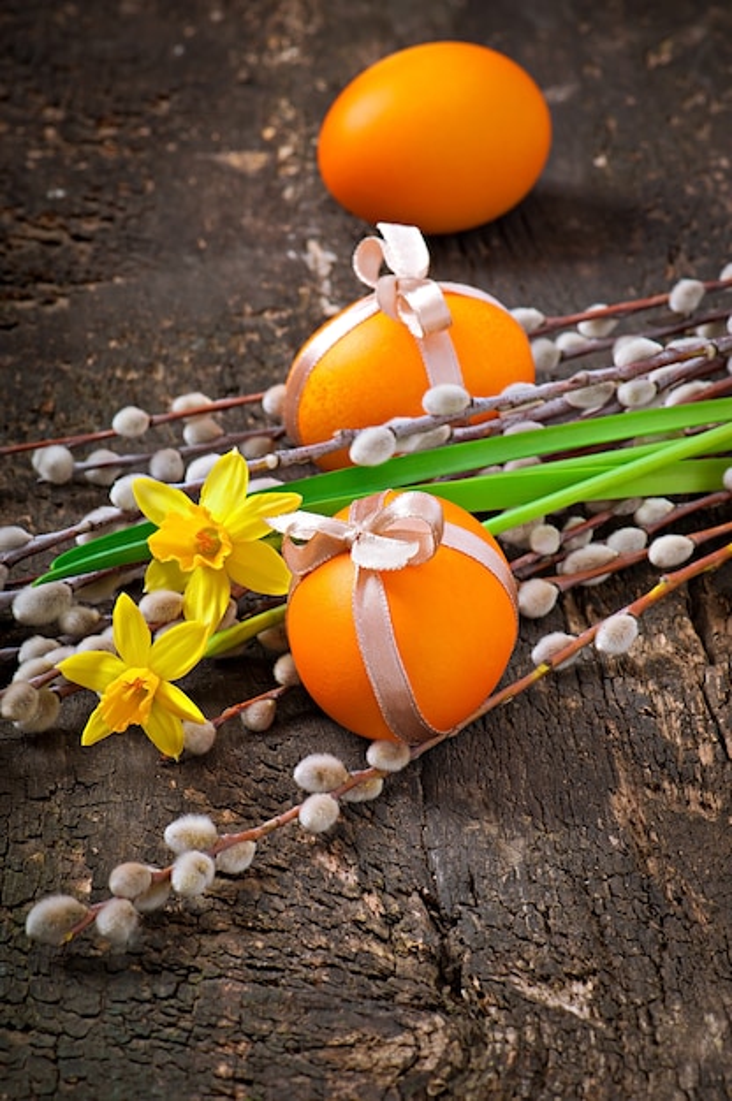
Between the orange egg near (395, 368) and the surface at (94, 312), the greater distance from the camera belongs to the surface at (94, 312).
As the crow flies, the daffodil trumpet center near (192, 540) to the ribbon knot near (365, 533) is 4 cm.
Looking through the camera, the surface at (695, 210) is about 55 cm away.
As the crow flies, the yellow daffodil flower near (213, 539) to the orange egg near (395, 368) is 7 cm.
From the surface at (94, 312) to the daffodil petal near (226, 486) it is 14 cm.
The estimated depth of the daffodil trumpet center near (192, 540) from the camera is 40 cm.
